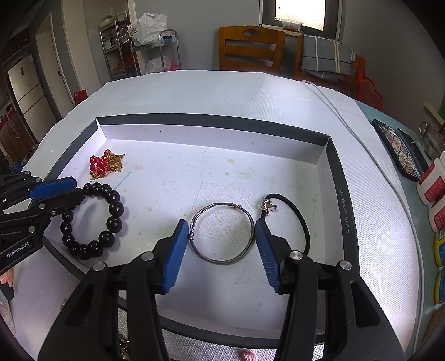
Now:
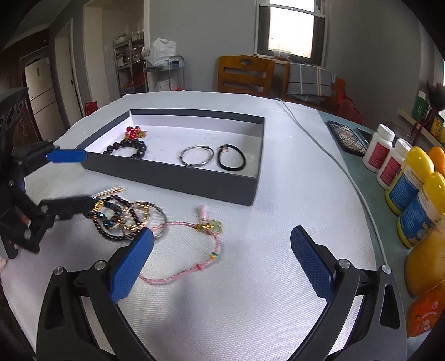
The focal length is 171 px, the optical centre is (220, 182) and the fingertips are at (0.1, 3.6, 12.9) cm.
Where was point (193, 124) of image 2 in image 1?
[201, 138]
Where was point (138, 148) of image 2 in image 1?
[110, 209]
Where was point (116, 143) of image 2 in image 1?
[79, 189]
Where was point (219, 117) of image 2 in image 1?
[249, 130]
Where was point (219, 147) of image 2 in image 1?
[260, 203]
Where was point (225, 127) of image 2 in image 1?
[258, 146]
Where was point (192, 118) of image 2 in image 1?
[199, 129]
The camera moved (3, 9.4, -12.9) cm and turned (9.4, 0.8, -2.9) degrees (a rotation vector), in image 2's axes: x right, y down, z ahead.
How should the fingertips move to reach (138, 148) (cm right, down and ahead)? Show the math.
Match in image 1: (110, 209)
Lens distortion: significant, but it mostly cancels in the depth
Without the rotation = (110, 209) rotated by (-9.4, -0.8, 2.9) degrees = (100, 233)
Disparity in y = 233 - 148 = 85 px
Pixels from centre = 233 - 182 = 51 px
Depth = (focal length * move down - pixels from centre * move ahead) / disparity = (171 * 9.4 - 51 * (-12.9)) / 85 = (1607.4 - (-657.9)) / 85 = 2265.3 / 85 = 26.7 cm
Right of the camera: about -14.2 cm
Down from the camera: about -5.8 cm
From the fingertips = (right, down, depth) - fingertips = (-14.2, -5.8, 26.7) - (0.1, 3.6, 12.9) = (-14.3, -9.4, 13.8) cm
Between the fingers? no
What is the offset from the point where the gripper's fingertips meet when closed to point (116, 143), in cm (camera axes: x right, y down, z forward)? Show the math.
Match in image 1: (79, 189)
Lens distortion: too large to triangulate
Depth: about 26.0 cm
Right of the camera: about -18.7 cm
Down from the camera: about -6.9 cm
From the fingertips = (right, down, depth) - fingertips = (-18.7, -6.9, 26.0) - (0.1, 3.6, 12.9) = (-18.8, -10.5, 13.1) cm
Between the fingers? no
